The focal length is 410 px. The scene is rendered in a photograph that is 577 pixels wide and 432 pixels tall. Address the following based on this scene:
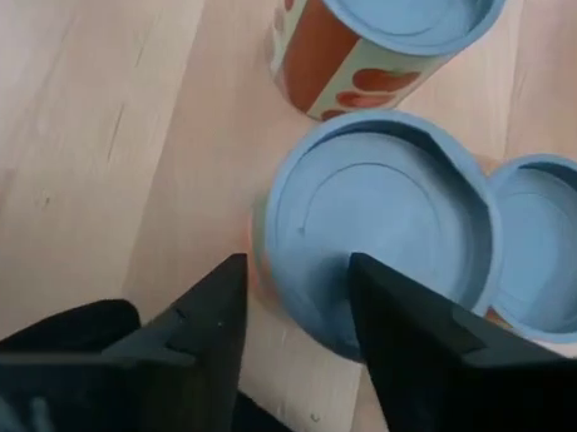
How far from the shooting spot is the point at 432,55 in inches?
4.54

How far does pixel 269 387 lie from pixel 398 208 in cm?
8.0

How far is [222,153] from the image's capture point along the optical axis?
5.96 inches

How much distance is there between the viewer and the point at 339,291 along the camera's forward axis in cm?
10.5

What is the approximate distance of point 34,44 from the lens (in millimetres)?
139

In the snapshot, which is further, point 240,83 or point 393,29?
point 240,83

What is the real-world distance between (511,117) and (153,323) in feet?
0.589

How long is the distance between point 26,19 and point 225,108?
0.079m

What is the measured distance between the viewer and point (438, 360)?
0.066 meters

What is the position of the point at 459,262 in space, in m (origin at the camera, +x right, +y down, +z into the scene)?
(0.045, 0.012, 0.111)

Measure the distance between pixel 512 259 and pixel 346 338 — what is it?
7.6cm

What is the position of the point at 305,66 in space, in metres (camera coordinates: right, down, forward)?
(0.006, -0.050, 0.138)

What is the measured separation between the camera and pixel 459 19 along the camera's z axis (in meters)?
0.121

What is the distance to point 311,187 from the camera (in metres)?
0.106

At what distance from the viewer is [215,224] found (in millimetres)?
147

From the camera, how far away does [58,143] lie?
13.7 centimetres

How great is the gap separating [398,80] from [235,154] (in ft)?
0.204

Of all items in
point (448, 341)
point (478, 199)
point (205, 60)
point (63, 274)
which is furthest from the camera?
point (205, 60)

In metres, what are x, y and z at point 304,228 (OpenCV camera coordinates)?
(0.004, 0.003, 0.105)

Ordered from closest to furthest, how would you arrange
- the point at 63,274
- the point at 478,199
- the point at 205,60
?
the point at 478,199
the point at 63,274
the point at 205,60

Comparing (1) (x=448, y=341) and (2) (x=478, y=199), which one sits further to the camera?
(2) (x=478, y=199)

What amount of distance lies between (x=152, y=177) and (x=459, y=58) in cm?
14.1

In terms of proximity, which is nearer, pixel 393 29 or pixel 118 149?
pixel 393 29
